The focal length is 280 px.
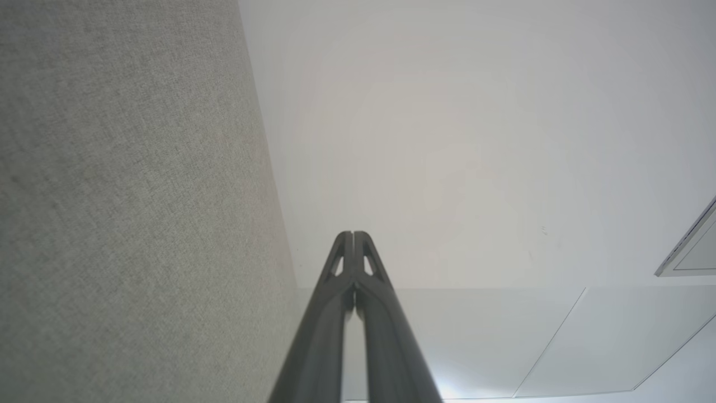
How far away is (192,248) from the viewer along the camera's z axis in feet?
0.69

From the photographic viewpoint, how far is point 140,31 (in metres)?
0.16

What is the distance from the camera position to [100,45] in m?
0.14

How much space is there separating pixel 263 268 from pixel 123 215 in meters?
0.22

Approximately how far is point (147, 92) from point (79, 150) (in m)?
0.06

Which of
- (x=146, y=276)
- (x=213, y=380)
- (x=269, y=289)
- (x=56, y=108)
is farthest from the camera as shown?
(x=269, y=289)

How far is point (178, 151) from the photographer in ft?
0.65

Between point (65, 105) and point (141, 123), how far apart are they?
4.4cm

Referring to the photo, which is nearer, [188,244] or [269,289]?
[188,244]

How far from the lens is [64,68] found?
12.0 centimetres

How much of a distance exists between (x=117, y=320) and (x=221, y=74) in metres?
0.22

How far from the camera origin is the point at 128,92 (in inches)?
6.10

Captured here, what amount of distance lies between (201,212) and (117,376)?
4.54 inches

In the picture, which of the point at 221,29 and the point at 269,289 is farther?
the point at 269,289

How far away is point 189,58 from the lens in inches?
8.36

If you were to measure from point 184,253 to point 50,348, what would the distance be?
90 millimetres

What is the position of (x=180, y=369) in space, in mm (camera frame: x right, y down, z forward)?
(-127, 127, 196)

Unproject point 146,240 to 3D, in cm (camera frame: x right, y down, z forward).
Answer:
(-12.9, 2.8, 16.8)

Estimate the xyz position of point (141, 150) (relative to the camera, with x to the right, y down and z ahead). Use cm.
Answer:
(-13.0, -2.7, 16.5)

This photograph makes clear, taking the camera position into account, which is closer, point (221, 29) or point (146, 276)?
point (146, 276)

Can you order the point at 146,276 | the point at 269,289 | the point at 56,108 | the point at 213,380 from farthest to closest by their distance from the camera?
the point at 269,289
the point at 213,380
the point at 146,276
the point at 56,108

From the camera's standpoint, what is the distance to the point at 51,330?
0.381 feet

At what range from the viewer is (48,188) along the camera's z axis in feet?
0.38
